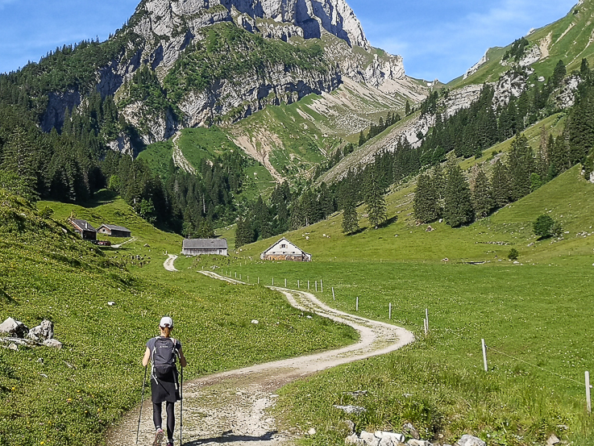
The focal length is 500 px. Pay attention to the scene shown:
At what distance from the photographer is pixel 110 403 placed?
673 inches

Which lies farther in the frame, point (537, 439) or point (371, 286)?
point (371, 286)

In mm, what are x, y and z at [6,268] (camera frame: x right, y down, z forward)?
(-18406, 2936, 30467)

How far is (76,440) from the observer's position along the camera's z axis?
43.6 feet

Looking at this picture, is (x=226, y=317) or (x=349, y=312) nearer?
(x=226, y=317)

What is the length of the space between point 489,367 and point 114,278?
28.3 metres

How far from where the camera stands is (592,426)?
1849 centimetres

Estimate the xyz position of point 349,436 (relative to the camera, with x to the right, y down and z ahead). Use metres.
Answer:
(1.50, 6.38, 15.65)

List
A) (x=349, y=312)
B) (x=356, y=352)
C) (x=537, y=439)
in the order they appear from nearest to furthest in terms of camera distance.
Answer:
(x=537, y=439) < (x=356, y=352) < (x=349, y=312)

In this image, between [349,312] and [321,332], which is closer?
[321,332]

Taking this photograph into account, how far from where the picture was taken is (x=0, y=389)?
15460 millimetres

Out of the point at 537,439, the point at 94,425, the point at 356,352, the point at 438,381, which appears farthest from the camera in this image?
the point at 356,352

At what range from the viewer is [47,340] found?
74.2 feet

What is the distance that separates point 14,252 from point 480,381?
31.2 metres

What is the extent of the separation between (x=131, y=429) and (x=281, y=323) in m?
24.6

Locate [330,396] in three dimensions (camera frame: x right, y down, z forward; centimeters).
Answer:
(119, 645, 1938)

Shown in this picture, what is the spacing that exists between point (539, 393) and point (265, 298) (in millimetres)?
34770

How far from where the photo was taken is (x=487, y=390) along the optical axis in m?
22.4

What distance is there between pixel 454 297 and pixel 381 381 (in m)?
38.9

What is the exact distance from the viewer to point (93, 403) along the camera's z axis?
16.4 m

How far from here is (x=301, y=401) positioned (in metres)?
19.5

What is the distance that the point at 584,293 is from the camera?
5161cm

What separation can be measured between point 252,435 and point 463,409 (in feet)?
26.7
